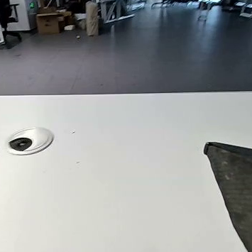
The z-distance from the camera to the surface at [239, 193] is 8.0 centimetres.
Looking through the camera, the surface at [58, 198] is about 19.6 centimetres away.
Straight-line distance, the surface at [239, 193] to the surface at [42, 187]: 17.9 centimetres.
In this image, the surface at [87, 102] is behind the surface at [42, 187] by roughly 16.1 centimetres.
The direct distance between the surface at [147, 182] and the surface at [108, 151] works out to 6.3 centimetres.
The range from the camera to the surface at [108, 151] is 25.9 centimetres.
